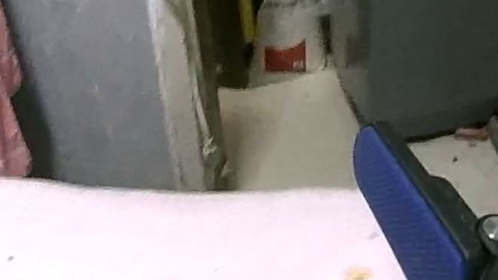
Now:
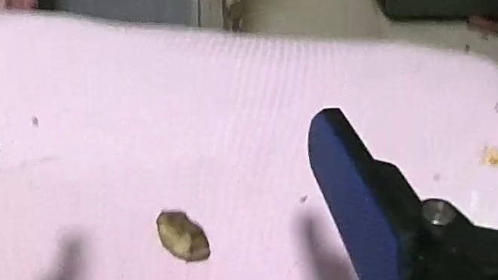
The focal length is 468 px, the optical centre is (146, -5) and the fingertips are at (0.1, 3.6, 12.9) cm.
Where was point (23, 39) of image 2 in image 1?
[5, 199]
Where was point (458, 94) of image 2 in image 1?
[340, 228]
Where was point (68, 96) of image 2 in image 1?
[35, 239]
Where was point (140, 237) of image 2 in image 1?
out of view
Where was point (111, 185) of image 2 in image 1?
out of view
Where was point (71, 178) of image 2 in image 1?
out of view
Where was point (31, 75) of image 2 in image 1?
[9, 223]
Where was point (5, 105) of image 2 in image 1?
out of view
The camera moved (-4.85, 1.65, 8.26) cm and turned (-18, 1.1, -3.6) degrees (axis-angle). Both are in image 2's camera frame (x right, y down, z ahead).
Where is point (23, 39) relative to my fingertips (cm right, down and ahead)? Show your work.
In image 1: (5, 199)
Lens distortion: too large to triangulate
Depth ≈ 27.4 cm
Right of the camera ≈ -7.4 cm
Down from the camera ≈ 2.7 cm
Offset = (right, down, depth) - fingertips = (-7.4, 2.7, 27.4) - (0.1, 3.6, 12.9) = (-7.5, -0.9, 14.5) cm
Between the fingers? no
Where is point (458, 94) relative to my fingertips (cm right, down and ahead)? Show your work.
In image 1: (340, 228)
Lens distortion: too large to triangulate
Depth ≈ 18.9 cm
Right of the camera ≈ 15.4 cm
Down from the camera ≈ 4.9 cm
Offset = (right, down, depth) - fingertips = (15.4, 4.9, 18.9) - (0.1, 3.6, 12.9) = (15.3, 1.3, 6.0) cm
Between the fingers? no
